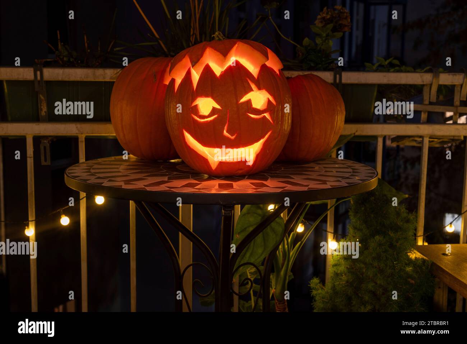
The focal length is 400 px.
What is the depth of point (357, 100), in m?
1.529
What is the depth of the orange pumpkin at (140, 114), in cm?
116.7
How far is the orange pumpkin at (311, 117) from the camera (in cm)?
117.5
